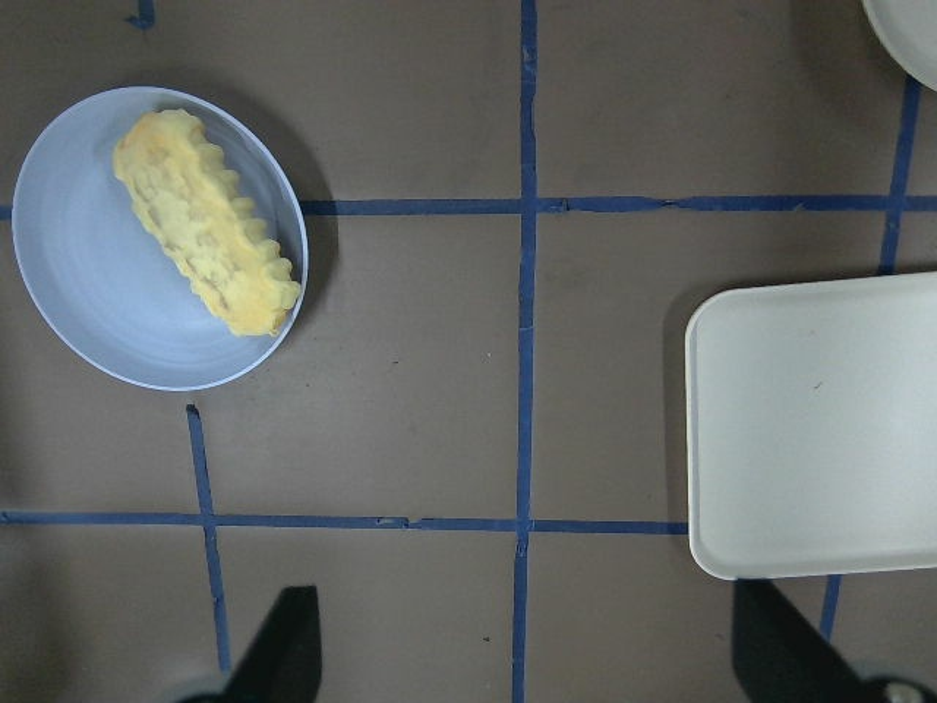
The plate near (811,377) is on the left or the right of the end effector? Right
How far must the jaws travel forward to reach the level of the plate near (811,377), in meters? 0.314 meters
